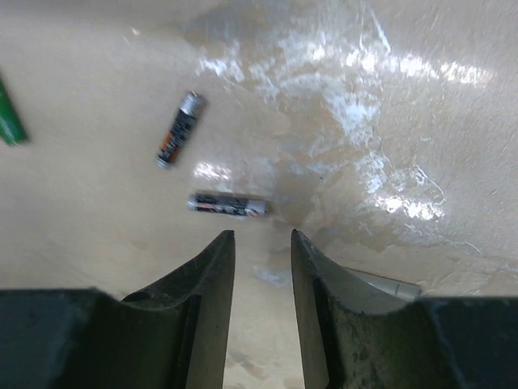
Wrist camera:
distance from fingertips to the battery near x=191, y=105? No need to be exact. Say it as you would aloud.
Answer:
Seventy-four millimetres
